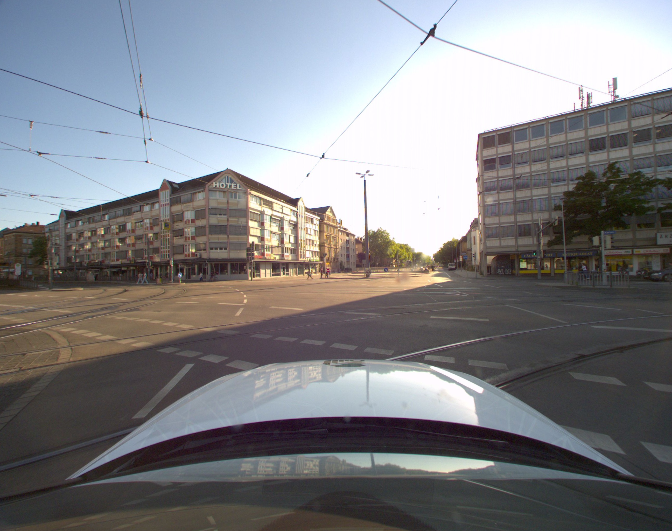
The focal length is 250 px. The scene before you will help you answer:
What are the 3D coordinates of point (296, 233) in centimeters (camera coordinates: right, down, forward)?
(-1073, -732, 6177)

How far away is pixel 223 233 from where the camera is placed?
145 feet

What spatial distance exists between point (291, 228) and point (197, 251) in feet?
75.0

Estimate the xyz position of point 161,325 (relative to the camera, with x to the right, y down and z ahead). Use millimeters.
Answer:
(-5000, 1702, 7026)

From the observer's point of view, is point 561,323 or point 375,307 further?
point 375,307

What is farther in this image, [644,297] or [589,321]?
[644,297]

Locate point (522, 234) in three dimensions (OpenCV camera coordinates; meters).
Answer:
(23.58, -3.77, 32.67)

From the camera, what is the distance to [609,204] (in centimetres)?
2507

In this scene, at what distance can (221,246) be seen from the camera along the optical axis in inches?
1730

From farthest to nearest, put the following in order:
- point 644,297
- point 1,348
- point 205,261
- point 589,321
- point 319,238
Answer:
point 319,238, point 205,261, point 644,297, point 589,321, point 1,348

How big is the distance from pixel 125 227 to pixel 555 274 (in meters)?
81.8

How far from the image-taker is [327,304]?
10.4 meters

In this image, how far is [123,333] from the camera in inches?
248

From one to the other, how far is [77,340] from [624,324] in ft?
41.9

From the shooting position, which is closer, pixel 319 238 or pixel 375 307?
pixel 375 307

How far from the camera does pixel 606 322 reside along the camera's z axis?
6245 millimetres

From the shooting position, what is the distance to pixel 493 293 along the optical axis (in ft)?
43.2

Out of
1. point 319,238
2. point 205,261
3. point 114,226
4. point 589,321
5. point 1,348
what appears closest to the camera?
point 1,348

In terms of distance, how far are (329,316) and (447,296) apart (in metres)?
6.97

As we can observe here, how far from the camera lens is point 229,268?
44906 millimetres

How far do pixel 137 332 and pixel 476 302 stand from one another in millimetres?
11146

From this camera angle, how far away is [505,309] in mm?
8274

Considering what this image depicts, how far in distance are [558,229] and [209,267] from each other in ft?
165
